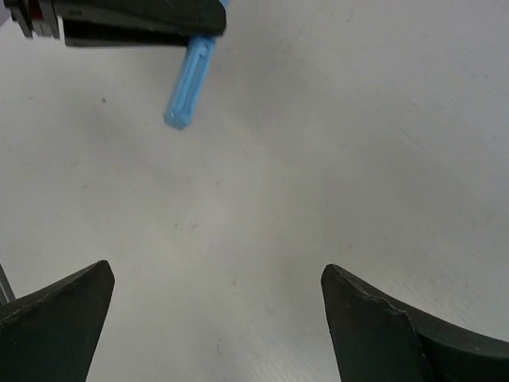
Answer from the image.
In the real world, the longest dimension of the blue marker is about 0.049 meters.
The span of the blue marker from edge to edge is 0.013 meters.
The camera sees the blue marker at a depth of 0.194 meters.
